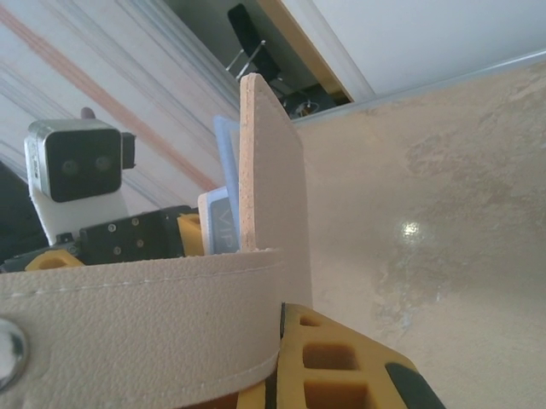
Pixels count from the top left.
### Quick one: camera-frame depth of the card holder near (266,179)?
approx. 0.103 m

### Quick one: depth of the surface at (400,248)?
approx. 0.425 m

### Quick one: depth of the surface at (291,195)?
approx. 0.130 m

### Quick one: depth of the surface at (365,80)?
approx. 0.776 m

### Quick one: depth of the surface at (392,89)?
approx. 0.755 m

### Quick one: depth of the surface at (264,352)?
approx. 0.067 m

